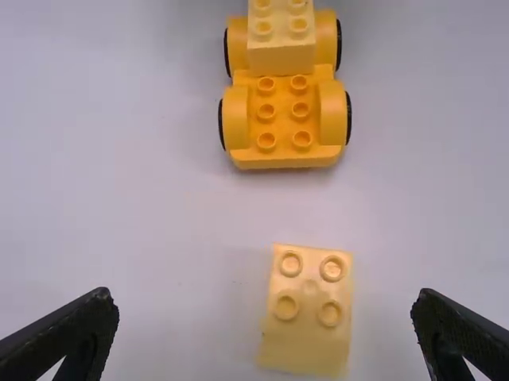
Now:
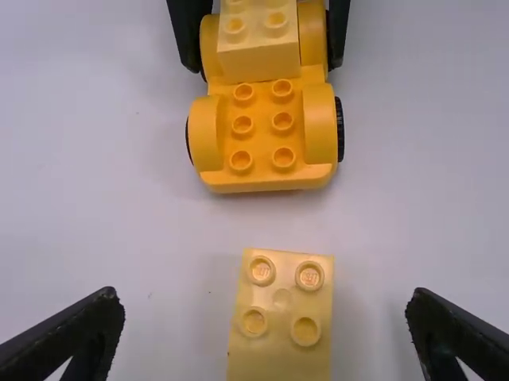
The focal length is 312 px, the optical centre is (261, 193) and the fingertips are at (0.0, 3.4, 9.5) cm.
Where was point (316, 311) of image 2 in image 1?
[338, 298]
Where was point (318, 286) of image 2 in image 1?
[340, 276]
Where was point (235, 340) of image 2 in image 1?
[270, 322]
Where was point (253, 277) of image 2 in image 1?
[284, 269]
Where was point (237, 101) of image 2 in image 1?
[261, 92]
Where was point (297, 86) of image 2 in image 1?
[311, 80]
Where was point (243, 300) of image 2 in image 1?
[276, 288]
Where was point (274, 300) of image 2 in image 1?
[302, 288]
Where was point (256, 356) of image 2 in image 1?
[288, 336]
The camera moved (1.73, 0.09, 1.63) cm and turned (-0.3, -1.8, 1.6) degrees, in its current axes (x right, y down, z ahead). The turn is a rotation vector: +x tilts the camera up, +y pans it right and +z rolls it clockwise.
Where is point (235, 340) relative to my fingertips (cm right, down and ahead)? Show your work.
Match in image 1: (270, 322)
Lens distortion: small
With the camera's turn undone = (270, 322) rotated by (0.3, 1.8, -1.6) degrees = (283, 320)
Shift in x = 283 - 235 = 48 px
Pixels from centre = 283 - 261 = 22 px
Depth = (focal length · move right - pixels from centre · move ahead) / shift = (312 · 1.73 - 22 · 1.63) / 48 = (539.76 - 35.86) / 48 = 503.9 / 48 = 10.5 cm
Right of the camera = (x - centre x) · depth / focal length = (235 - 261) · 10.5 / 312 = -0.9 cm
Down from the camera = (y - centre y) · depth / focal length = (340 - 193) · 10.5 / 312 = 4.9 cm
From the fingertips = (right, down, depth) - fingertips = (-0.9, 4.9, 10.5) - (0.0, 3.4, 9.5) = (-0.9, 1.5, 1.0) cm
Would closing now pinch that exact spot? no
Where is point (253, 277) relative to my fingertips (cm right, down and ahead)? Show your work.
Match in image 1: (284, 269)
Lens distortion: small
With the camera's turn undone = (284, 269) rotated by (0.3, 1.8, -1.6) degrees = (296, 267)
Shift in x = 296 - 253 = 43 px
Pixels from centre = 296 - 261 = 35 px
Depth = (focal length · move right - pixels from centre · move ahead) / shift = (312 · 1.73 - 35 · 1.63) / 43 = (539.76 - 57.05) / 43 = 482.71 / 43 = 11.2 cm
Right of the camera = (x - centre x) · depth / focal length = (253 - 261) · 11.2 / 312 = -0.3 cm
Down from the camera = (y - centre y) · depth / focal length = (277 - 193) · 11.2 / 312 = 3.0 cm
From the fingertips = (right, down, depth) - fingertips = (-0.3, 3.0, 11.2) - (0.0, 3.4, 9.5) = (-0.3, -0.4, 1.7) cm
Would closing now pinch that exact spot? no
